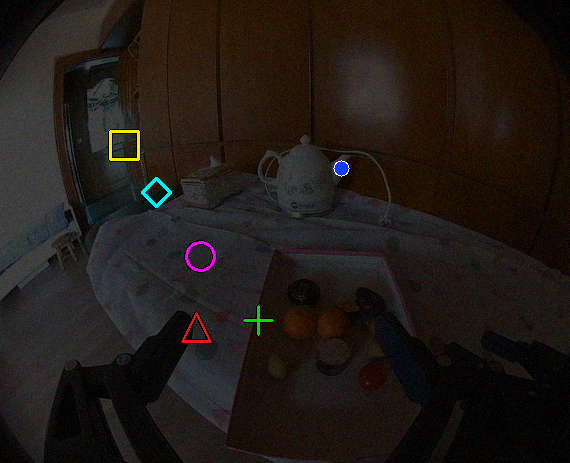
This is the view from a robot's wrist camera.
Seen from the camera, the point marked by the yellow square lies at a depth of 195.0 cm.
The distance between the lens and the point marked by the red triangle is 26.3 cm.
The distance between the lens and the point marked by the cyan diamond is 78.6 cm.
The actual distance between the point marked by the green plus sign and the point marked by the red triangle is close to 8.8 cm.
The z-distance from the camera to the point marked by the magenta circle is 40.5 cm.
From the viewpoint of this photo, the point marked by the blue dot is 50.7 cm away.
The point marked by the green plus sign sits 25.4 cm from the camera.
